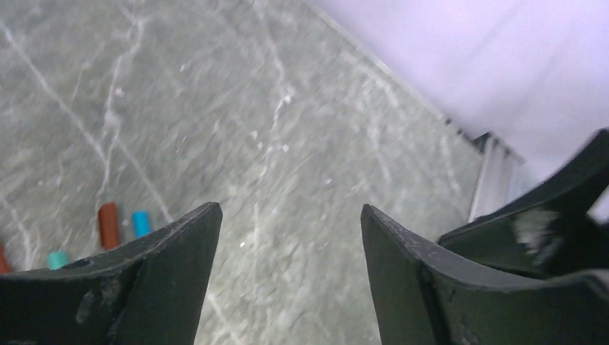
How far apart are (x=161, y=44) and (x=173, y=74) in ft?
0.142

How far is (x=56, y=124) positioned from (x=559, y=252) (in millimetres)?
413

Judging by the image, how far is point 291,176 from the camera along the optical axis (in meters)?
0.368

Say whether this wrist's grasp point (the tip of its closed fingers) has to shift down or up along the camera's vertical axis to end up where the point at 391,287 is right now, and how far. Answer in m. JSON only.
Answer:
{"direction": "down", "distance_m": 0.019}

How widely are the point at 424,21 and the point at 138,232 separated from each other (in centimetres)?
50.9

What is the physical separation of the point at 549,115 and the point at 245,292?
0.550 metres

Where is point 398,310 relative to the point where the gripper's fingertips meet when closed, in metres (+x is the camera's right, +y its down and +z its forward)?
(0.034, 0.023, -0.057)

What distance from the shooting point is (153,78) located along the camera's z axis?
0.345 m

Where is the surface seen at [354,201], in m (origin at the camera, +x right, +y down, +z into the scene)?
(0.064, 0.034, 0.390)

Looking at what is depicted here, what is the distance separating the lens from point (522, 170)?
0.573 m

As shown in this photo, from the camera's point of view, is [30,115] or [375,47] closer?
[30,115]

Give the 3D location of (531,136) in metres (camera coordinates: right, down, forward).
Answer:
(0.405, -0.068, 0.545)

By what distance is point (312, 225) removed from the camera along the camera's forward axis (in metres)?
0.352

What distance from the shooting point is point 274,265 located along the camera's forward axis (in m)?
0.317

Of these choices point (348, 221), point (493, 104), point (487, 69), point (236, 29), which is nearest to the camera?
point (348, 221)

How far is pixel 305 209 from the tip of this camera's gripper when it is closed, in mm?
210

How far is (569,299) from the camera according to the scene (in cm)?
3.7

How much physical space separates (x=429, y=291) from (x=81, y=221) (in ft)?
0.961

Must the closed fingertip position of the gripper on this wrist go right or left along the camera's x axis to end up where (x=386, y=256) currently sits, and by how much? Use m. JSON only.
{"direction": "right", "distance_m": 0.034}

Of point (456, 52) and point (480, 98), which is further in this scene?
point (480, 98)

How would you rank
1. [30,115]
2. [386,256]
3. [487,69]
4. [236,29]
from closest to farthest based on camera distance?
1. [386,256]
2. [30,115]
3. [236,29]
4. [487,69]

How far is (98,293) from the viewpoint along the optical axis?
6.4cm

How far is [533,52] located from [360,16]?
27.7cm

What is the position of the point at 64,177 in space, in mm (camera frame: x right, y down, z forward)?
(-212, 2, 271)

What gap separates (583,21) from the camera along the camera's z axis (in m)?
0.407

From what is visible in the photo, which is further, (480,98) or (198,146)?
(480,98)

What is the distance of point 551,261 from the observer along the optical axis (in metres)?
0.197
